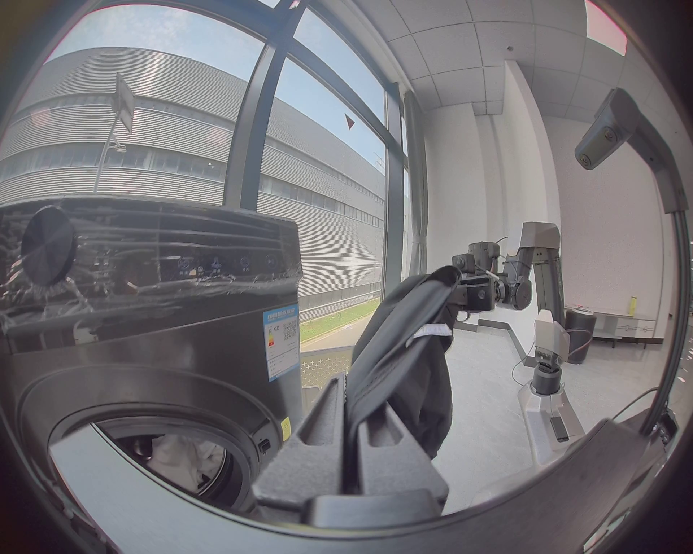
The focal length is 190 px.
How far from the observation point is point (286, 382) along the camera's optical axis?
27.7 centimetres

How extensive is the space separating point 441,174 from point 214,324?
8.446 feet

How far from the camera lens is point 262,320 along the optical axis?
237 mm

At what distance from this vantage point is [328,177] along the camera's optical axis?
41.54 inches

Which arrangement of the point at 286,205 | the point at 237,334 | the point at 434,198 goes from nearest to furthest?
the point at 237,334 < the point at 286,205 < the point at 434,198

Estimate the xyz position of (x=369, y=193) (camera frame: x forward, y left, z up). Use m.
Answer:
(1.475, -0.195, 0.691)

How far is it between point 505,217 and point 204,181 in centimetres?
276.3

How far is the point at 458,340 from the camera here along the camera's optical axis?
1.721m

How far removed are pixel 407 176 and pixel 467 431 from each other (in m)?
2.298

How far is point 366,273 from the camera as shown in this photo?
1.484 m

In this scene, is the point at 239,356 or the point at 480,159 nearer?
the point at 239,356

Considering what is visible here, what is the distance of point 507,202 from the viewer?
1.736 m

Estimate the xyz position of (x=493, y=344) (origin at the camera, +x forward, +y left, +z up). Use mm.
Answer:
(1578, -1536, -705)

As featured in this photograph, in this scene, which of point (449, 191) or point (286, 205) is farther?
point (449, 191)

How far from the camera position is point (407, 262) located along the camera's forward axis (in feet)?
6.797

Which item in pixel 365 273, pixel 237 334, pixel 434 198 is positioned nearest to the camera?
pixel 237 334

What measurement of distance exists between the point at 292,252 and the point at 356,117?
1.642 metres

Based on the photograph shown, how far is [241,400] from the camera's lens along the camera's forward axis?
21.1 cm

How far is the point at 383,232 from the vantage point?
1.731m

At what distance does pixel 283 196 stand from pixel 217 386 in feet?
2.632

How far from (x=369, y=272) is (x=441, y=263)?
1.112 metres

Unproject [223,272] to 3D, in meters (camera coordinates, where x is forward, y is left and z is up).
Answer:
(0.182, 0.133, 0.005)

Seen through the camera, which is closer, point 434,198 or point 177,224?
point 177,224
